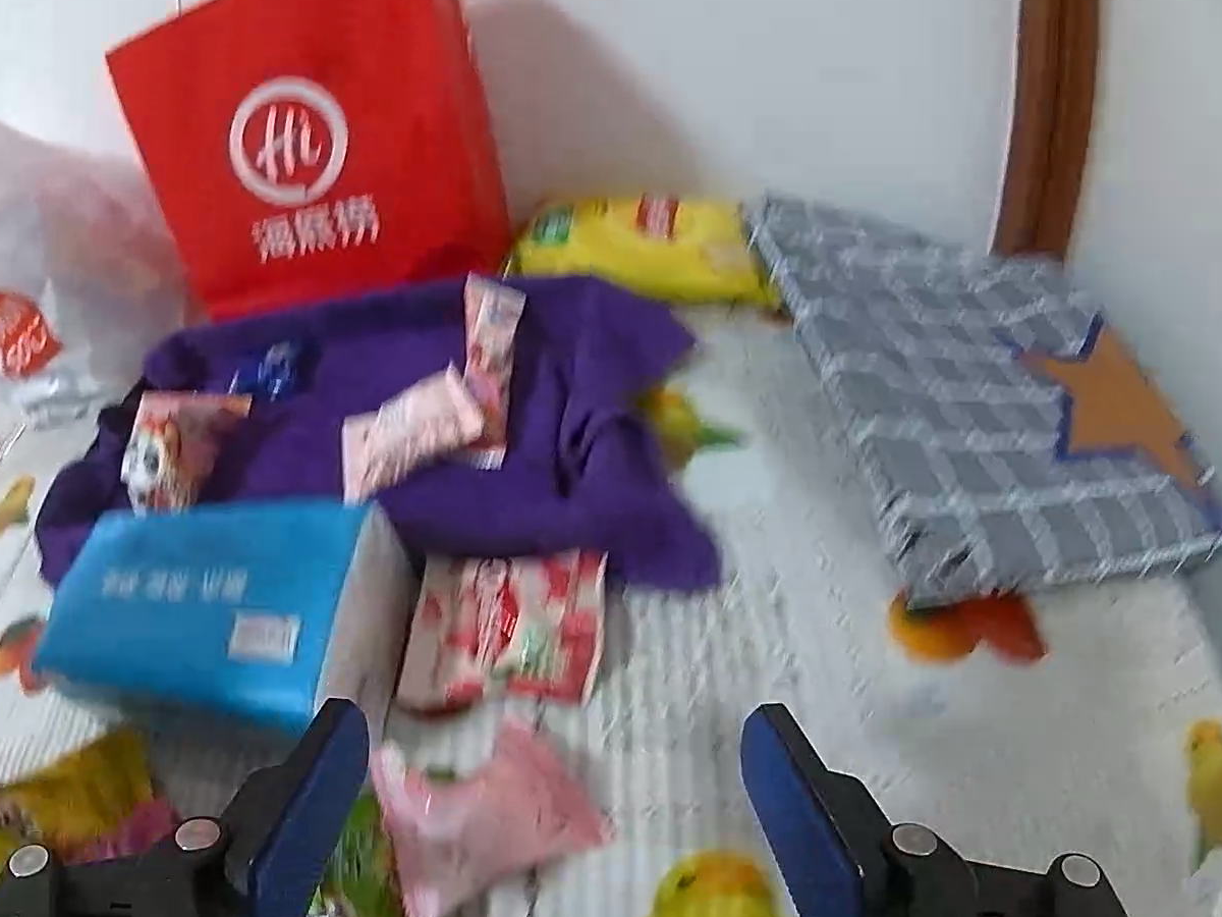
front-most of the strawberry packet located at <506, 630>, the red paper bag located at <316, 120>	The strawberry packet.
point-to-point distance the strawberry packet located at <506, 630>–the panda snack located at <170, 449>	220 millimetres.
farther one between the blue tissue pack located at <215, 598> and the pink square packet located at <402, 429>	The pink square packet.
